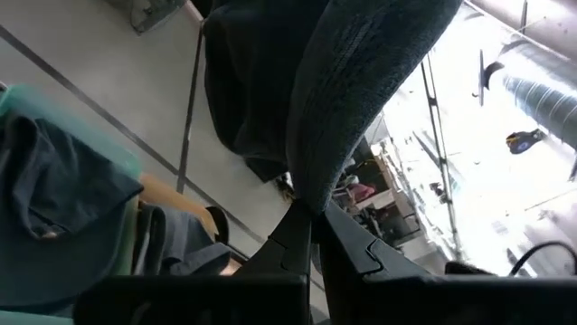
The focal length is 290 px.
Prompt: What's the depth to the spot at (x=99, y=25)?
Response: 7.1 feet.

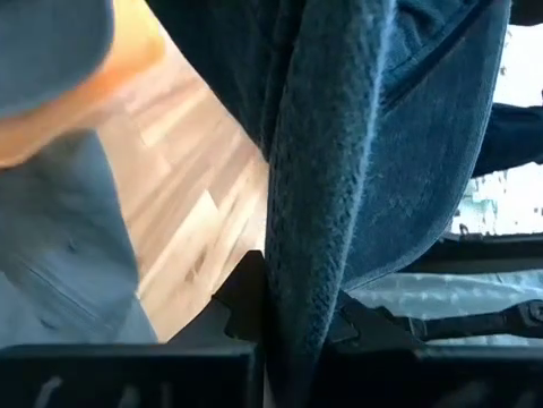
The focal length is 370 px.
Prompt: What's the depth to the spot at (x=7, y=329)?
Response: 0.6 feet.

